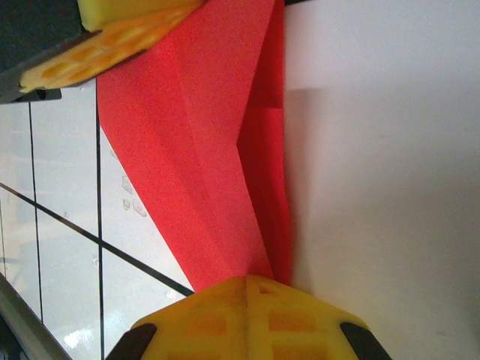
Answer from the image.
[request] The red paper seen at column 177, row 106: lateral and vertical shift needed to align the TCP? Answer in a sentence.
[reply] You point straight at the red paper after moving 2.4 cm left and 5.0 cm up.
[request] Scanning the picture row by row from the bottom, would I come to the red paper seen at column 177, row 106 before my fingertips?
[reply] No.
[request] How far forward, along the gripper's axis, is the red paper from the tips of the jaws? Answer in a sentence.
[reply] Looking down the gripper's axis, the fingertips are behind the red paper by 3.5 cm.
